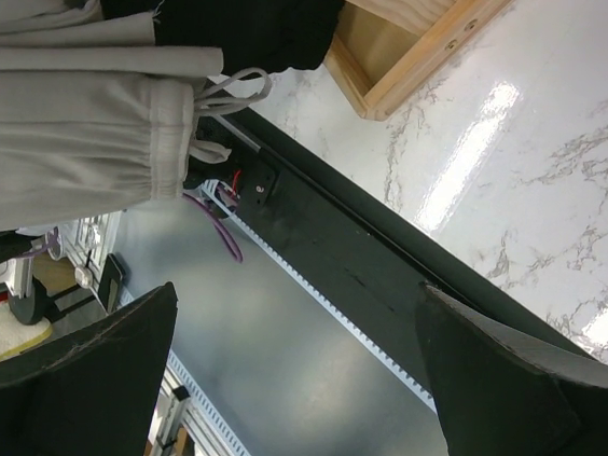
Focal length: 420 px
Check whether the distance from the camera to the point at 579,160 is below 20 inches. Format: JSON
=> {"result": true}
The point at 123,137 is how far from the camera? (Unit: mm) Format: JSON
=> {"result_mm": 334}
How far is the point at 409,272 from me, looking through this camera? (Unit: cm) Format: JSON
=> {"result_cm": 48.6}
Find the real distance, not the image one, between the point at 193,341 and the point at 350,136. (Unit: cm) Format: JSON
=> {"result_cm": 49.6}
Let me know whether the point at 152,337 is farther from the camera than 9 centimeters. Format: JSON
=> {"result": true}
